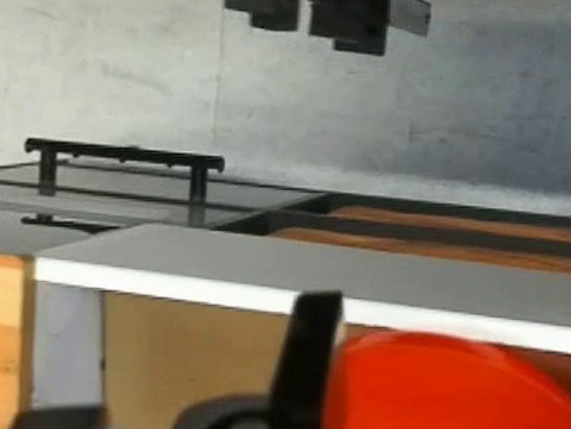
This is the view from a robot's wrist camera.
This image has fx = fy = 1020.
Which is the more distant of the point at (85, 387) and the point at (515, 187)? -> The point at (515, 187)
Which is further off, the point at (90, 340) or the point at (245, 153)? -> The point at (245, 153)
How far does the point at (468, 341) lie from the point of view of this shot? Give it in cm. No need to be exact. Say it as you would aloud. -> Fifty-four centimetres
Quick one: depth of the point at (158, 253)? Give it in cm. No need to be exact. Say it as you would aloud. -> Sixty-nine centimetres
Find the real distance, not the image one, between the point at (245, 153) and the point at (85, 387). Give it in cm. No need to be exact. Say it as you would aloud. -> Fifty-nine centimetres
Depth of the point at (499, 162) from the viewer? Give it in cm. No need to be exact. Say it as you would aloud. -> One hundred twelve centimetres
